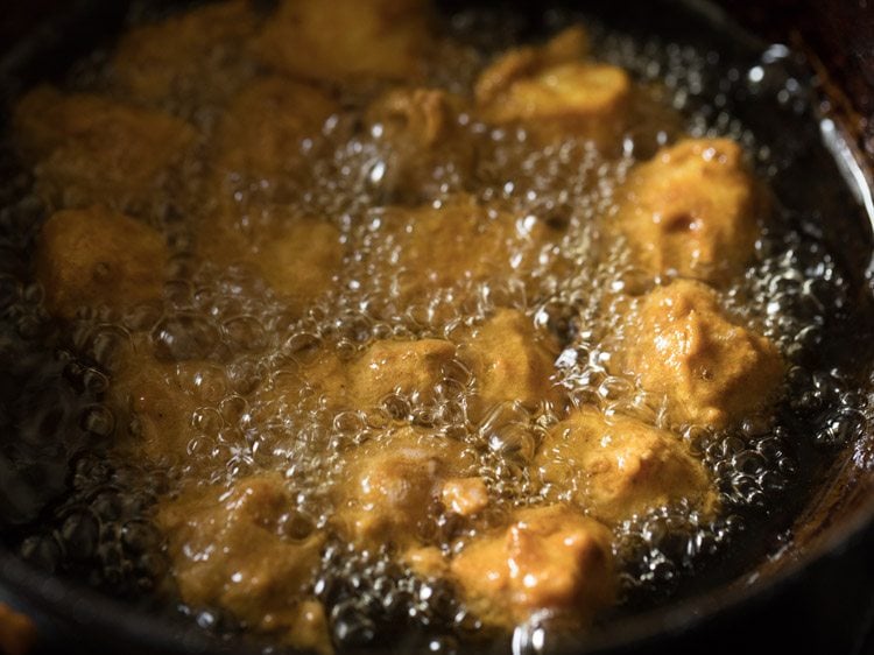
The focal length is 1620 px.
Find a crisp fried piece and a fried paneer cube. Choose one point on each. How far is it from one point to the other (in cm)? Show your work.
Crisp fried piece: at (456, 247), depth ≈ 46.5 cm
Fried paneer cube: at (367, 374), depth ≈ 43.4 cm
Gap in the image plane ≈ 4.3 cm
Depth gap = 46.5 - 43.4 = 3.1 cm
Distance = √(gap in the image plane² + depth gap²) = √(4.3² + 3.1²) = 5.3 cm
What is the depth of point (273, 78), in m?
0.51
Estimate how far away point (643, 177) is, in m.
0.48
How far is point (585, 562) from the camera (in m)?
0.39
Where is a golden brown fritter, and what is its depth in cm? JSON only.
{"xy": [98, 147], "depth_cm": 47.8}
